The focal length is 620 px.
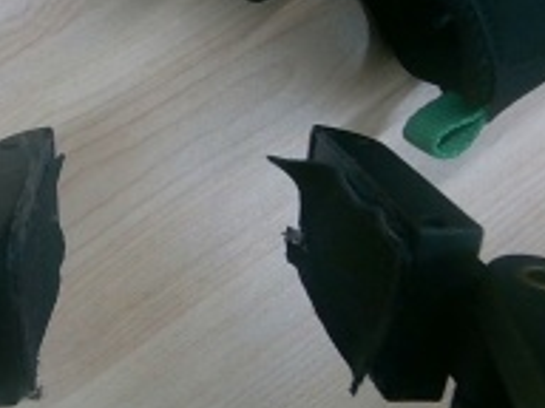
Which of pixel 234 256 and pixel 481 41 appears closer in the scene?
pixel 481 41

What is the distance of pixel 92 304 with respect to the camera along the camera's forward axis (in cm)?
18.0

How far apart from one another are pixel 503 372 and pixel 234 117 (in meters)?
0.13

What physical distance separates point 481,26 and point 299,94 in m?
0.06

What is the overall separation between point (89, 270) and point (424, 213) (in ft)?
0.40

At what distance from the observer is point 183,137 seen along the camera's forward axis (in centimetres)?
18.5

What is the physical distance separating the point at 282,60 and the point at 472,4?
0.193 feet

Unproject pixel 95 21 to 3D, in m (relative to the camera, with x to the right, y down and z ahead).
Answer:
(-0.052, -0.054, 0.174)

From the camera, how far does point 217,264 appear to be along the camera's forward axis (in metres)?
0.19

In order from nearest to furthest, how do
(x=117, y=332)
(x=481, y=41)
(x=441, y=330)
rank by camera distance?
(x=441, y=330) < (x=481, y=41) < (x=117, y=332)

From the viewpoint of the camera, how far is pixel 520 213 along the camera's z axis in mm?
219

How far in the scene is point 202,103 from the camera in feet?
0.61

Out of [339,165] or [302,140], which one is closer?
[339,165]

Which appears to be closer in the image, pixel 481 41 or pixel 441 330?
pixel 441 330

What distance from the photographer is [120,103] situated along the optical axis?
0.18 metres

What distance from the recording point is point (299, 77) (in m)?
0.19

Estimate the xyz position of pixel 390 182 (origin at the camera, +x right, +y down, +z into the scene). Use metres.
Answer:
(0.016, -0.003, 0.093)

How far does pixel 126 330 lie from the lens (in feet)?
0.60

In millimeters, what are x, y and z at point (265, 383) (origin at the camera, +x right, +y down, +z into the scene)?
(-3, 57, 198)

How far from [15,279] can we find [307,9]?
144 mm

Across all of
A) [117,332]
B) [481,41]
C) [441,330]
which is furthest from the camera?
[117,332]

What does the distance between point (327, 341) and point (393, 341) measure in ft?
0.39

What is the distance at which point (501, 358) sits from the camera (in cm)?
7.5
